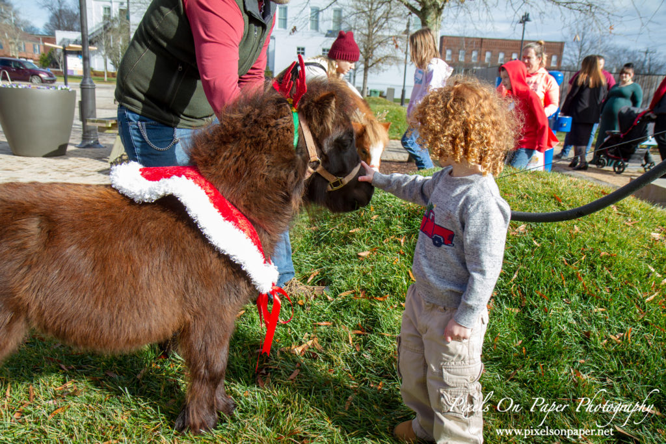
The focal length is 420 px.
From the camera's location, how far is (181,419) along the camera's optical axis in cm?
237

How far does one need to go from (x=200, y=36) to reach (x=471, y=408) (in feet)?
7.61

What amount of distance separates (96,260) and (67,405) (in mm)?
1273

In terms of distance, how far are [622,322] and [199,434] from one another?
2880mm

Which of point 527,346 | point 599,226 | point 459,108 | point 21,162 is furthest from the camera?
point 21,162

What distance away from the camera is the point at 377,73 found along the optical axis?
123ft

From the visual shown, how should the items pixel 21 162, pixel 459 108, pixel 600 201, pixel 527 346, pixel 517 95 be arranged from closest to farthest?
pixel 459 108 → pixel 600 201 → pixel 527 346 → pixel 517 95 → pixel 21 162

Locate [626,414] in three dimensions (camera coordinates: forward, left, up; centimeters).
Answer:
(247, -171, -112)

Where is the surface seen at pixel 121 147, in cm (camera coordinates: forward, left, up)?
(586, 291, 103)

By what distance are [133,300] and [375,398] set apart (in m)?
1.58

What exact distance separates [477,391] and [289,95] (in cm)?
171

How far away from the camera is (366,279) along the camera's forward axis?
146 inches

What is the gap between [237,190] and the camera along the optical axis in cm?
207

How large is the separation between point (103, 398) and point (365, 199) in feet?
6.63

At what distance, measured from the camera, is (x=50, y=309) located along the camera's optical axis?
1875mm

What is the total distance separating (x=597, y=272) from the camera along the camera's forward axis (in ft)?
11.1

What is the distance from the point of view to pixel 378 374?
2.89m

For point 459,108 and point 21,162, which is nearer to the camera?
point 459,108

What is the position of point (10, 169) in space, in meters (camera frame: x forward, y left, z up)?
(7.05, 5.36, 0.87)

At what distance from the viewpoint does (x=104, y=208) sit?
195 cm

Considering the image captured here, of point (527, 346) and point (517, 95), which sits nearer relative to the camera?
point (527, 346)

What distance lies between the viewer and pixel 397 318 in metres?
3.26

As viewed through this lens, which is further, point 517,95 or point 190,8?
point 517,95
